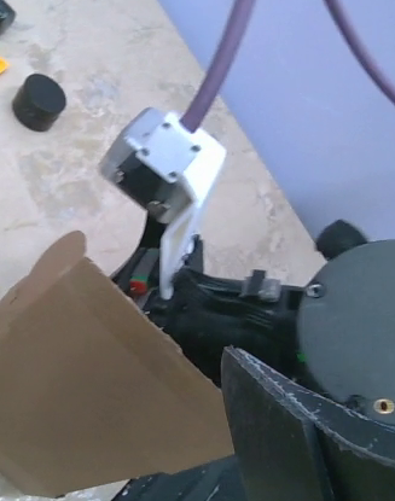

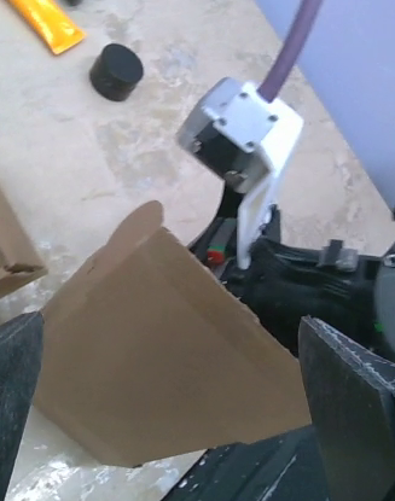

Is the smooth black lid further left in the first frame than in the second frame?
Yes
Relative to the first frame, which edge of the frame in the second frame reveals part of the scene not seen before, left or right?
Left
